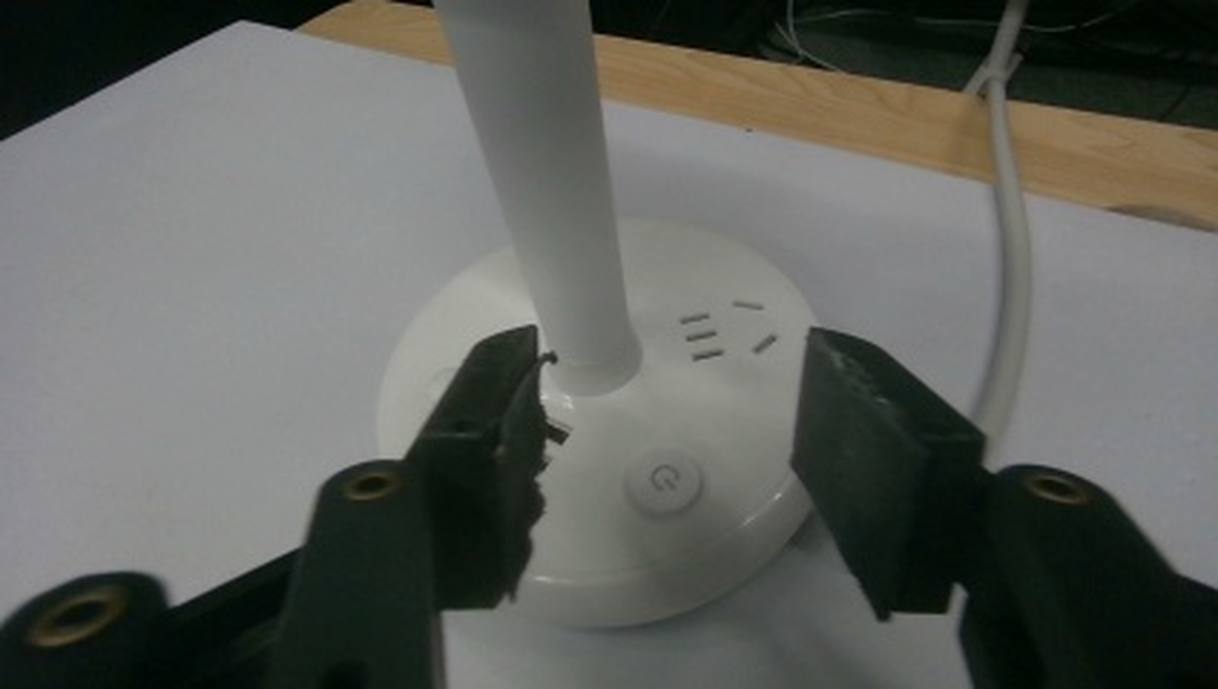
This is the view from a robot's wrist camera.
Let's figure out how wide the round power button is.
0.017 m
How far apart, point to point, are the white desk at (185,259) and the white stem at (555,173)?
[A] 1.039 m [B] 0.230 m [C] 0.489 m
B
